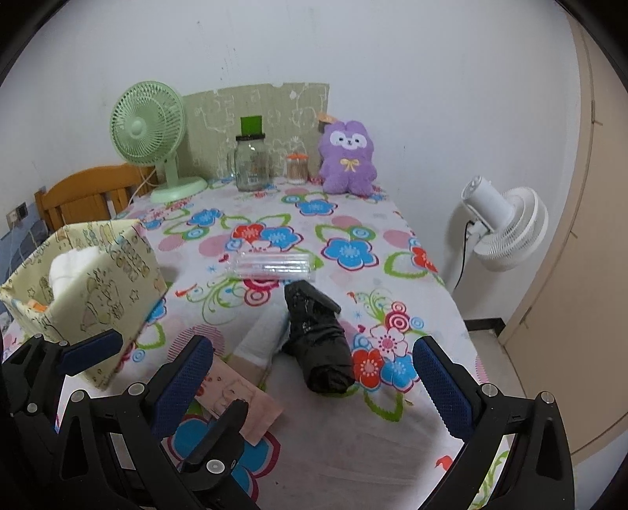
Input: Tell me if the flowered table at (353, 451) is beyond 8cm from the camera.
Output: yes
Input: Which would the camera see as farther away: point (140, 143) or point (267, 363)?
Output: point (140, 143)
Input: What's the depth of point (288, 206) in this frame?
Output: 48cm
